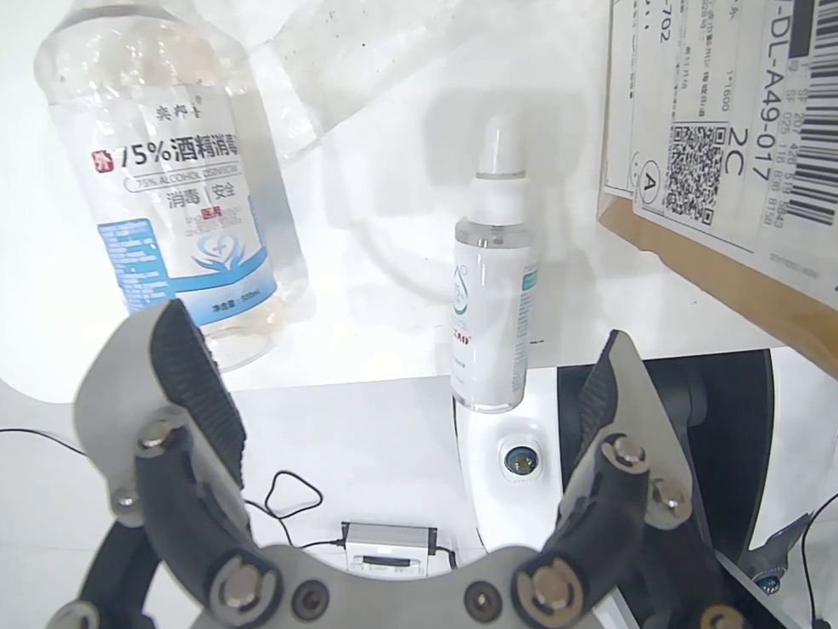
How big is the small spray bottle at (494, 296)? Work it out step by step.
Physical span ≈ 13.8 cm
Opposite edges: (491, 412), (500, 115)
Span in pixels = √((500 − 491)² + (412 − 115)²) = 297 px
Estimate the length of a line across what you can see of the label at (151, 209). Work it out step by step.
Physical span ≈ 5.9 cm
Opposite edges: (97, 223), (246, 185)
Span in pixels = √((246 − 97)² + (223 − 185)²) = 154 px
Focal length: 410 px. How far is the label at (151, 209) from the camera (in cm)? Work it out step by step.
Depth = focal length × physical span / span in pixels = 410 × 5.9 / 154 = 15.7 cm
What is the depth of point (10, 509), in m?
1.306
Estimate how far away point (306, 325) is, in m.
0.238
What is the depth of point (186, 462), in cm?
7.1
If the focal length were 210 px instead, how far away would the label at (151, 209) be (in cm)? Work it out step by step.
Depth = focal length × physical span / span in pixels = 210 × 5.9 / 154 = 8.0 cm
